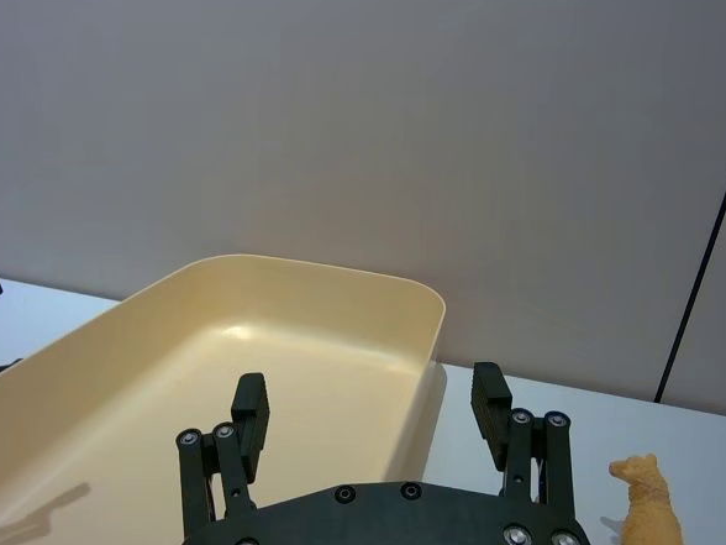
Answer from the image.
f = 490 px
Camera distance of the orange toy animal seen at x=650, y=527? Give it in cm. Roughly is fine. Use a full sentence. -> Along the camera's viewing axis, the orange toy animal seen at x=650, y=527 is 24 cm out.
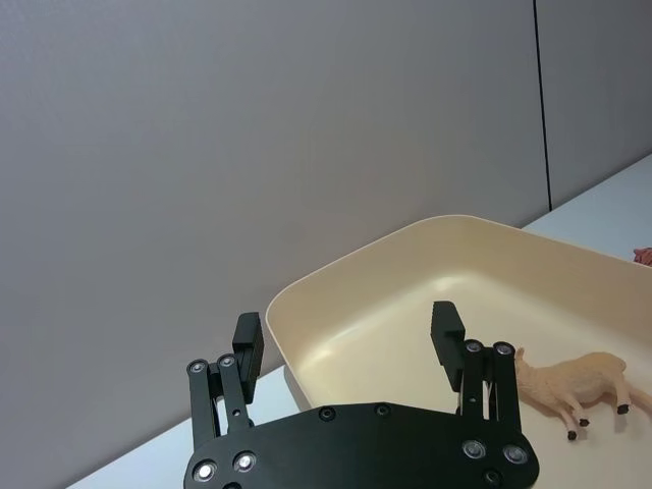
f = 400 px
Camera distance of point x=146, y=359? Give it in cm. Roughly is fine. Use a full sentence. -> Along the camera's viewing axis, point x=146, y=359 is 36 cm out.
